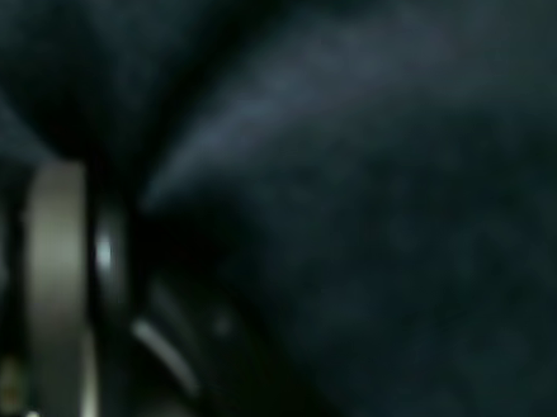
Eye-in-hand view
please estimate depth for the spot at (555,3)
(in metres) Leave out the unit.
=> 0.130
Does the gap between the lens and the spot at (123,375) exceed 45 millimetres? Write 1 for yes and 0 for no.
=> 1
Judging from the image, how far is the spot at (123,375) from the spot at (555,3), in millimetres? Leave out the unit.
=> 92
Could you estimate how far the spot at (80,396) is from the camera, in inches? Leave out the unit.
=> 3.6
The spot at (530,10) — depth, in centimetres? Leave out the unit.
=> 13.0
